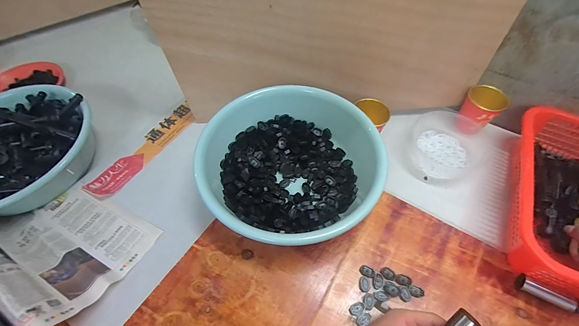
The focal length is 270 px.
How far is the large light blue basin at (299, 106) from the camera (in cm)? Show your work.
Edge pixels: (193, 164), (387, 164)
Actual size ≈ 34.4 cm
Size in the image = 387 − 193 = 194 px
Distance = focal length × actual size / size in the image = 270 × 34.4 / 194 = 47.9 cm
